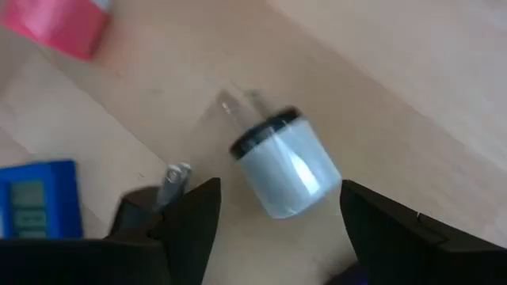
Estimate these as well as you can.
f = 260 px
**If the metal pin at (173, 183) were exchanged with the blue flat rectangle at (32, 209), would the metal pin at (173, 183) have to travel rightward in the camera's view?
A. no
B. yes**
A

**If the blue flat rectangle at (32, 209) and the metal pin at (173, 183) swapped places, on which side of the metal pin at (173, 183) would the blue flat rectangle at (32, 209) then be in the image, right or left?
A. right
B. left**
A

